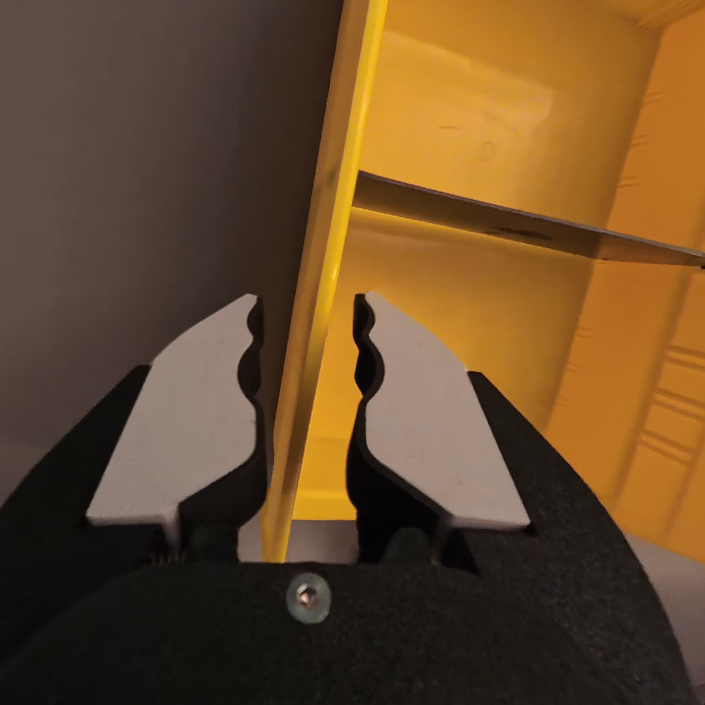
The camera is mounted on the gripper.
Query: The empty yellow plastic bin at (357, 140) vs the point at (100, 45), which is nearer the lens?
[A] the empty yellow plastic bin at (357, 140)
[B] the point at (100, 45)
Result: [A]
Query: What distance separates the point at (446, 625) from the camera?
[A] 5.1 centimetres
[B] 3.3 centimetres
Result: [A]
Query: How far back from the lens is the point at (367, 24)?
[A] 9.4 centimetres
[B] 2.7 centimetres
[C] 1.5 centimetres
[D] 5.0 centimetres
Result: [A]
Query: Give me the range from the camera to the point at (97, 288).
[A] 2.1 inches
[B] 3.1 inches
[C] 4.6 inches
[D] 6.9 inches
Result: [D]
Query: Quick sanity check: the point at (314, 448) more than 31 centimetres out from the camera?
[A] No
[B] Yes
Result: [A]
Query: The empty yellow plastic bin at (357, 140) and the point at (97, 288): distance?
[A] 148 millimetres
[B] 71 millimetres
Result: [A]
